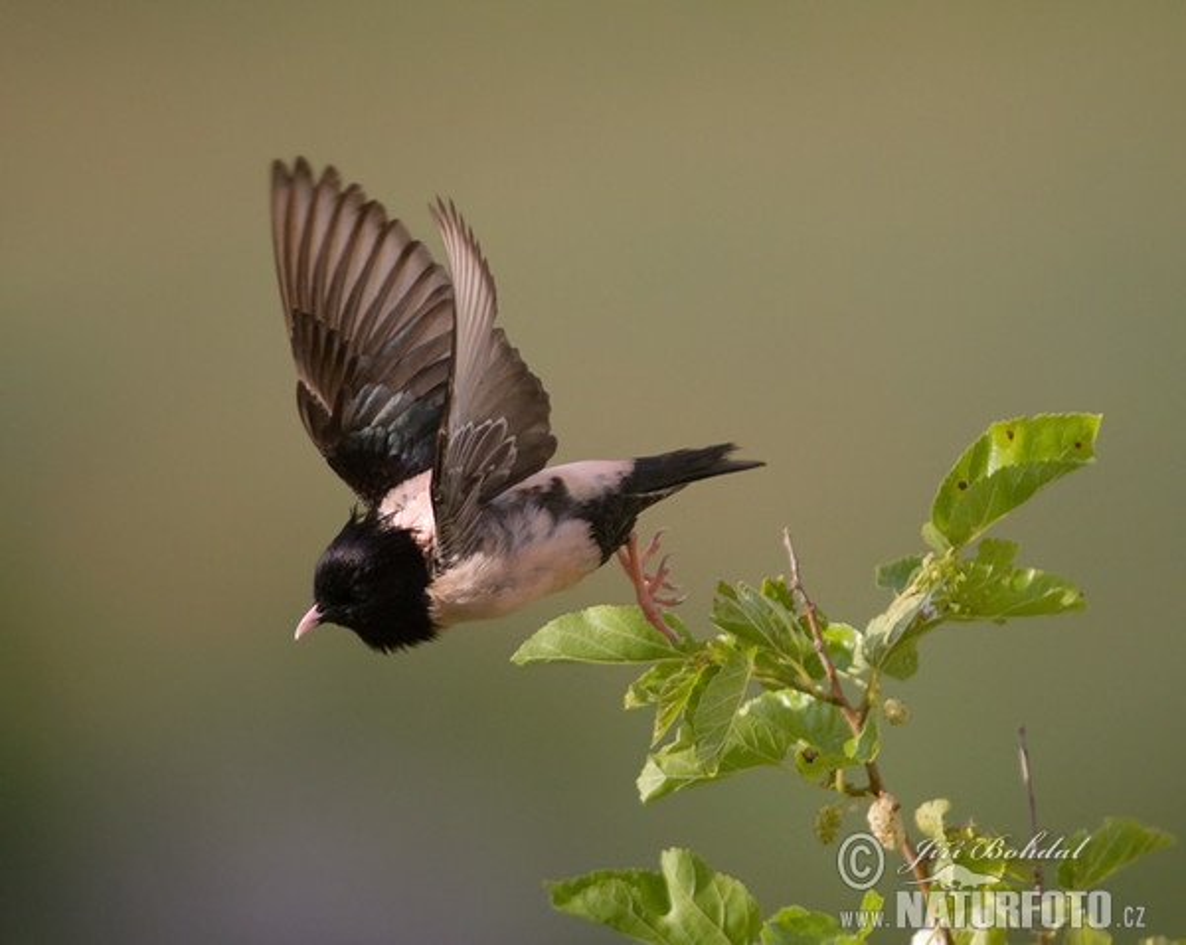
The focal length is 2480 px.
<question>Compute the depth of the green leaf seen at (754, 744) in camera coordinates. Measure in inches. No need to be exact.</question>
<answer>34</answer>
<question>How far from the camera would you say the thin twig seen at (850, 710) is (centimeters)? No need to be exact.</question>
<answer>85</answer>
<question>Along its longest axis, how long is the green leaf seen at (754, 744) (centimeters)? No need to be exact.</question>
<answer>7</answer>
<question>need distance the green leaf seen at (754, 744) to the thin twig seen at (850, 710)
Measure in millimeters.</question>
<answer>42</answer>
